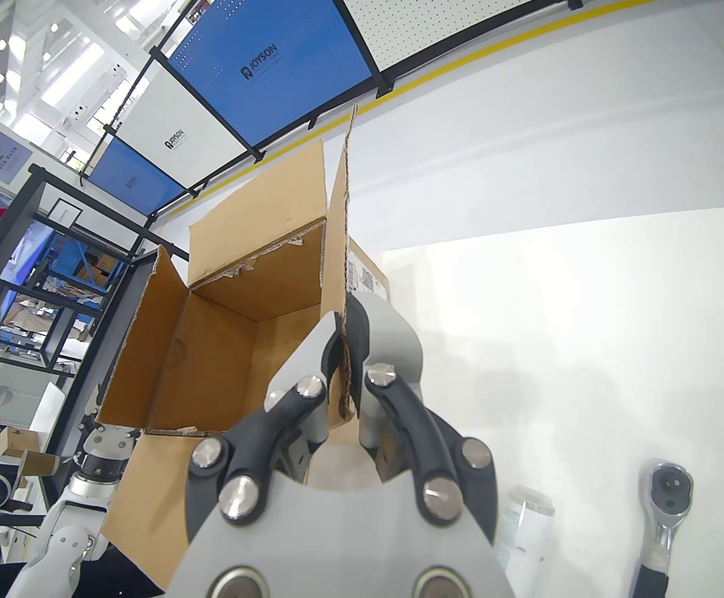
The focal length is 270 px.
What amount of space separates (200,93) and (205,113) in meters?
0.190

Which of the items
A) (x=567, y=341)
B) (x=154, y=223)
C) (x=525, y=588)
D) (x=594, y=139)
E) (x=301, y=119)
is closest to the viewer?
(x=525, y=588)

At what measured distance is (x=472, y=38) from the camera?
1.549 metres

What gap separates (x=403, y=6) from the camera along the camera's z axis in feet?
4.811

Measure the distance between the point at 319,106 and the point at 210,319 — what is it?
7.467ft

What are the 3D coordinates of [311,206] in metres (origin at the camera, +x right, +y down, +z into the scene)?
(-0.041, -0.086, 0.258)

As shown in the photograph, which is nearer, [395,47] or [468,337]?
[468,337]

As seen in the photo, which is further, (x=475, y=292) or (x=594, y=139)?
(x=594, y=139)

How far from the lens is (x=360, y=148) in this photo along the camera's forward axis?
1761mm

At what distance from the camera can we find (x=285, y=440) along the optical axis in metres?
0.076

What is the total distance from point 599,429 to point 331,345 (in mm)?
279

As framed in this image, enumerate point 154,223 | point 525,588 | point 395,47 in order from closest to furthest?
1. point 525,588
2. point 395,47
3. point 154,223

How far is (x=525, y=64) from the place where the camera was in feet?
4.255

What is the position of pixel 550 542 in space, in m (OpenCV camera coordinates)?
(0.170, 0.211, 0.217)

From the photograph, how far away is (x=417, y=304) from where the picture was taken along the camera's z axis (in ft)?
1.247

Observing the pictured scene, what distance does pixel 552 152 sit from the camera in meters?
1.027

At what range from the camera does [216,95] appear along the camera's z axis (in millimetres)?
2099

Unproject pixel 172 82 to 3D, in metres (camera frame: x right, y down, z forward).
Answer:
(-1.479, -1.760, 2.064)

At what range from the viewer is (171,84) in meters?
2.080

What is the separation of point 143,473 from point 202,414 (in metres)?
0.104

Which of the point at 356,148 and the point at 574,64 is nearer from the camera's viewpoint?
the point at 574,64

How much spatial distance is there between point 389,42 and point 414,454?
2.335m

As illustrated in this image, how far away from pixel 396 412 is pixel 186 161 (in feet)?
11.761
